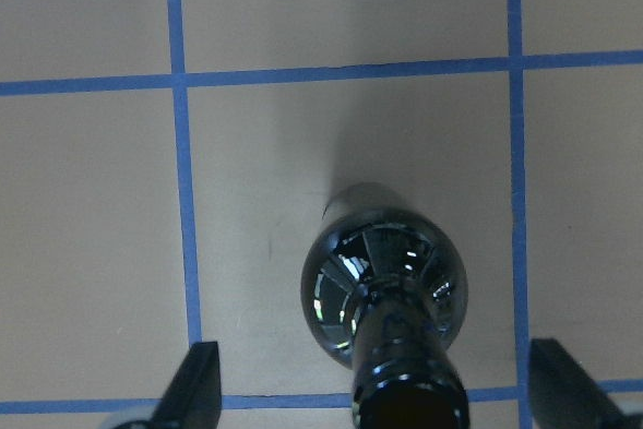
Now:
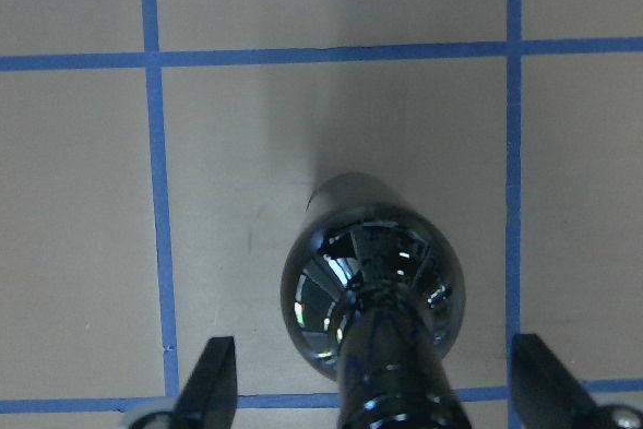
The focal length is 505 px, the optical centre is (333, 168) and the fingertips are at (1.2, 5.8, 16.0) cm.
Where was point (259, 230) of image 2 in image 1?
[278, 238]
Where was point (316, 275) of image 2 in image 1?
[332, 273]
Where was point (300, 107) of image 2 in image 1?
[316, 122]
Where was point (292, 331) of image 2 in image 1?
[312, 325]
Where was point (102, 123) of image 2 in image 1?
[131, 141]
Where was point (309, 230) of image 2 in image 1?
[325, 234]
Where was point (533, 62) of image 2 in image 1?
[534, 76]
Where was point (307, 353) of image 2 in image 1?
[326, 344]
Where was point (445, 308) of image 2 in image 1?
[449, 302]
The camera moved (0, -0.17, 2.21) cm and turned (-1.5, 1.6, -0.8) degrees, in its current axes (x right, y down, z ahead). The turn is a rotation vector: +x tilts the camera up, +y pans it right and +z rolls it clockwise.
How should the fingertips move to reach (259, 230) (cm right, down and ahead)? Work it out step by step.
In image 1: (278, 238)
Lens distortion: small
Without the rotation = (278, 238) rotated by (1.5, -1.6, 0.8) degrees = (263, 224)
Shift in y = 224 - 230 = -6 px, too small to triangulate
Estimated depth ~ 34.5 cm
Right of the camera = (x - centre x) * depth / focal length = (259 - 333) * 34.5 / 505 = -5.1 cm
Down from the camera = (y - centre y) * depth / focal length = (230 - 168) * 34.5 / 505 = 4.2 cm
Offset = (right, down, depth) - fingertips = (-5.1, 4.2, 34.5) - (1.2, 5.8, 16.0) = (-6.3, -1.6, 18.5) cm
Between the fingers? no
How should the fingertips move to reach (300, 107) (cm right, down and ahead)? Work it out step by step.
In image 1: (316, 122)
Lens distortion: small
Without the rotation = (316, 122) rotated by (1.5, -1.6, 0.8) degrees = (303, 108)
Shift in x = 303 - 300 = 3 px, too small to triangulate
Estimated depth ~ 33.7 cm
Right of the camera = (x - centre x) * depth / focal length = (300 - 333) * 33.7 / 505 = -2.2 cm
Down from the camera = (y - centre y) * depth / focal length = (107 - 168) * 33.7 / 505 = -4.1 cm
Offset = (right, down, depth) - fingertips = (-2.2, -4.1, 33.7) - (1.2, 5.8, 16.0) = (-3.4, -9.9, 17.7) cm
Between the fingers? no
